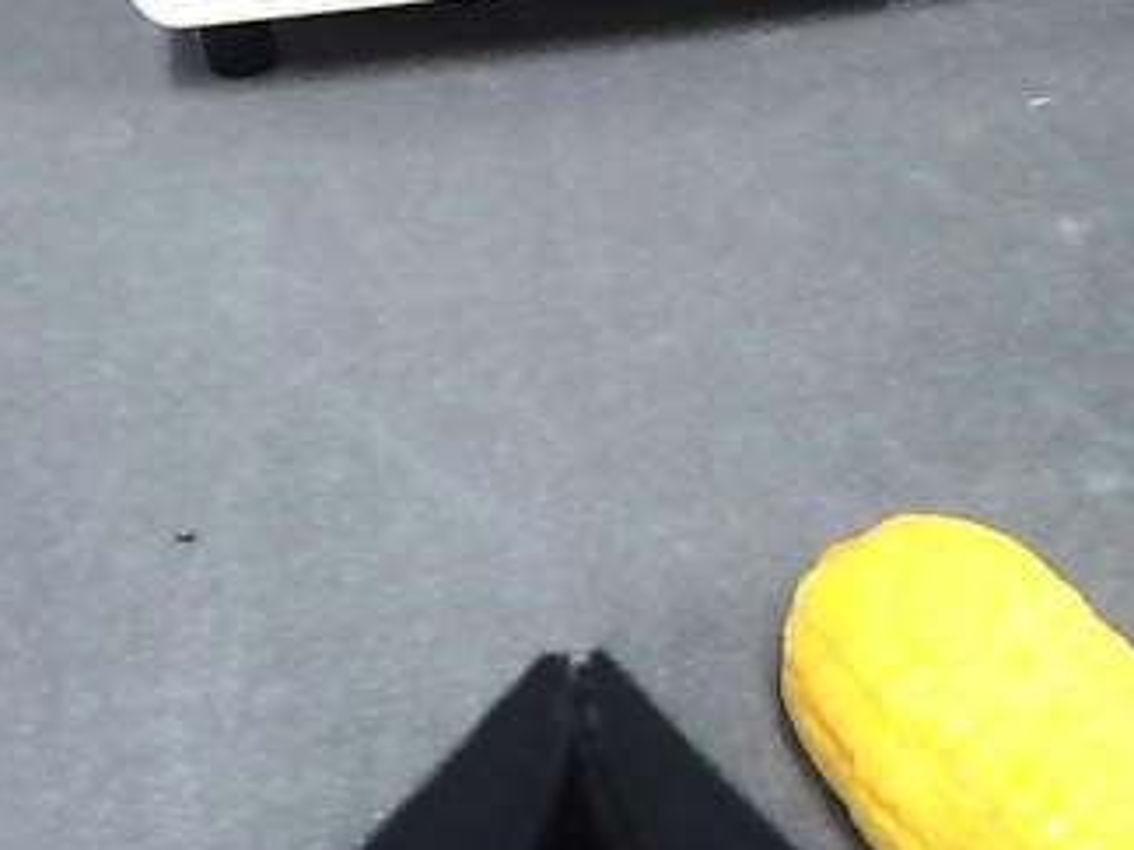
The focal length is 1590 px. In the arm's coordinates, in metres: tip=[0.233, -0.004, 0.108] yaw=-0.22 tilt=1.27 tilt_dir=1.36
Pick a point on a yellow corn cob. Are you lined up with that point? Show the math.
Yellow corn cob: at (1076, 823)
Going straight down, the gripper lands: below the image
Gap right in the image ≈ 0.056 m
Gap up in the image ≈ 0.039 m
Image right, in the arm's axes = (cos(yaw), sin(yaw)) = (cos(-0.22), sin(-0.22)) = (0.976, -0.218)
Image up, in the arm's axes = (-sin(yaw), cos(yaw)) = (0.218, 0.976)
Move = gap right · image right + gap up · image up = 0.056 · (0.976, -0.218) + 0.039 · (0.218, 0.976) = (0.063, 0.026) m
Goal = tip + move = (0.233, -0.004) + (0.063, 0.026) = (0.296, 0.022) m
Distance to move = √(0.063² + 0.026²) = 0.068 m
Lined up (within 0.02 m)? 0.068 ≥ 0.02, so no
